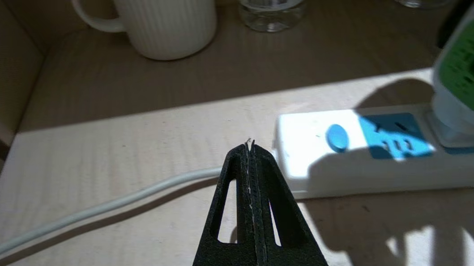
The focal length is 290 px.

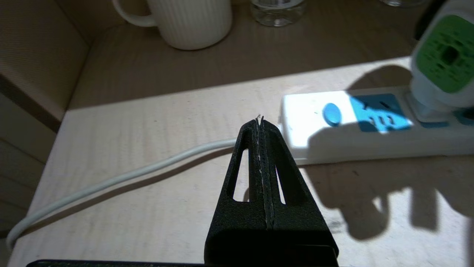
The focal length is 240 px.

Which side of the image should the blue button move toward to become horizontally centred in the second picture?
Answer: Left
